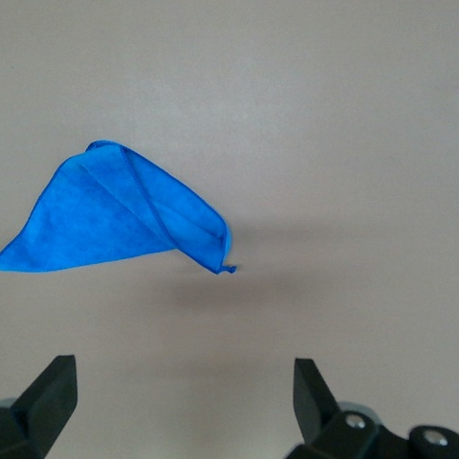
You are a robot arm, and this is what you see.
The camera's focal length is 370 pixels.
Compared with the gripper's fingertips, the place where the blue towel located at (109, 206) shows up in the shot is higher.
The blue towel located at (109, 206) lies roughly 0.41m from the fingertips.
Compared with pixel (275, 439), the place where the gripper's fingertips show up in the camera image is higher.
